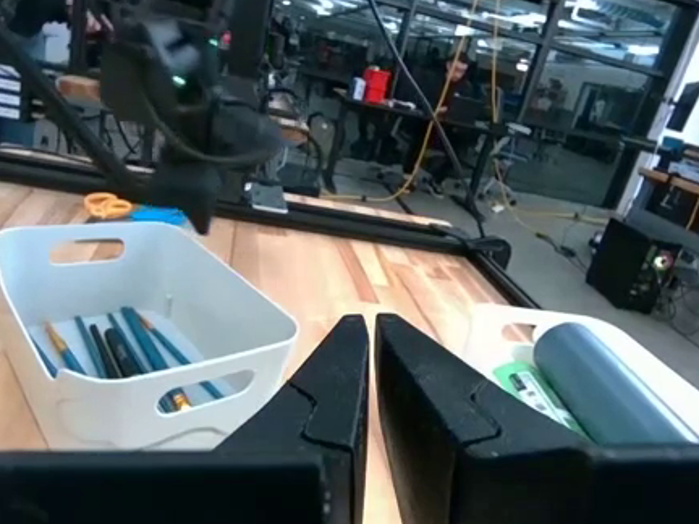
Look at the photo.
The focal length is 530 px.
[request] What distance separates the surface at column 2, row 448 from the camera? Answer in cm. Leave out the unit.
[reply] 28.6
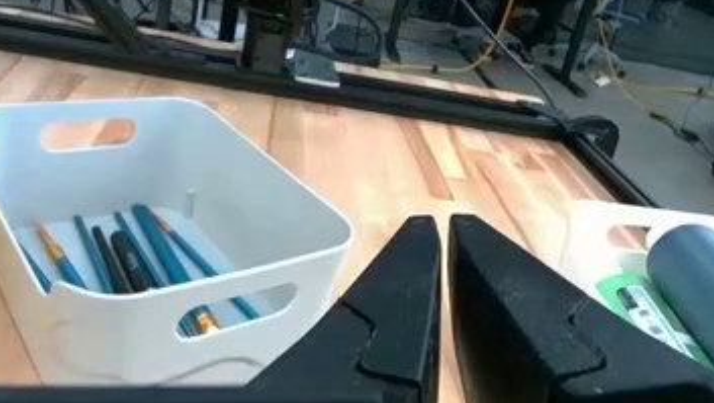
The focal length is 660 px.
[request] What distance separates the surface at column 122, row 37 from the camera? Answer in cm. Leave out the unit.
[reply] 71.2
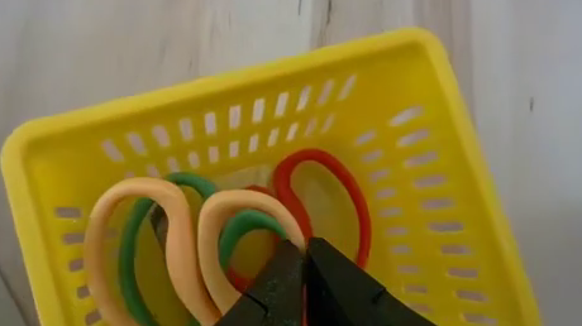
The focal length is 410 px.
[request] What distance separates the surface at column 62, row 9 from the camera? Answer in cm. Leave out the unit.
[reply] 15.3
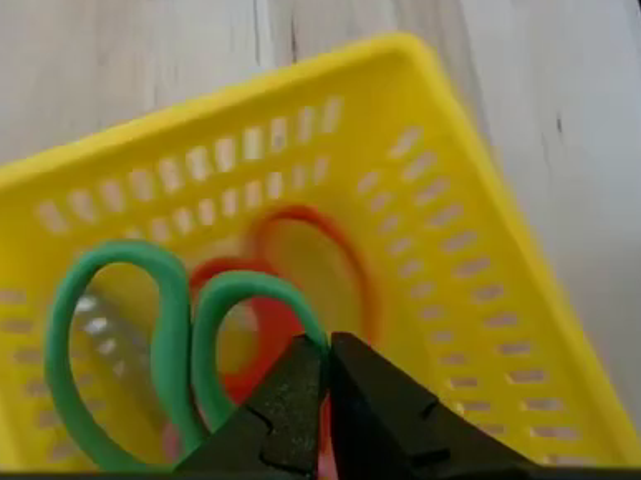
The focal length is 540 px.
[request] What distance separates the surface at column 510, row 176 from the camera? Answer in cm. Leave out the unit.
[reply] 18.9
